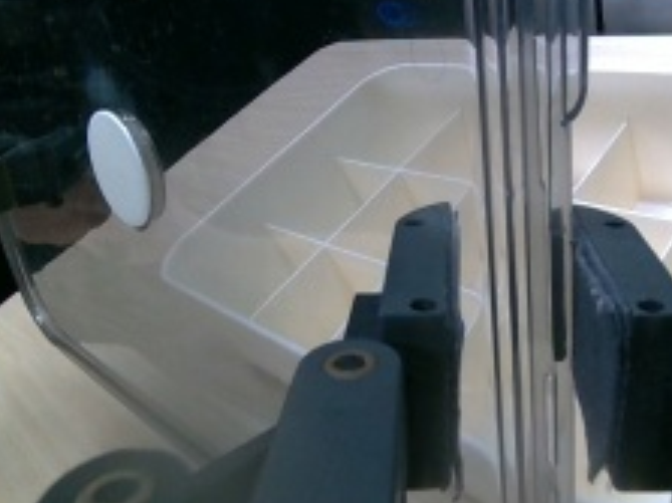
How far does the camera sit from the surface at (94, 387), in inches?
17.7 in

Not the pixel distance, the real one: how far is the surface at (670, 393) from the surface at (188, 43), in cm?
17.5 cm

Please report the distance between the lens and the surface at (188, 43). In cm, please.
20.4 cm

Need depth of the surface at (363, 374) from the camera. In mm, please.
70 mm

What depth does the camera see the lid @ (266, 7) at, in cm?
17.5 cm

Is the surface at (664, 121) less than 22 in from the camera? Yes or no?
yes

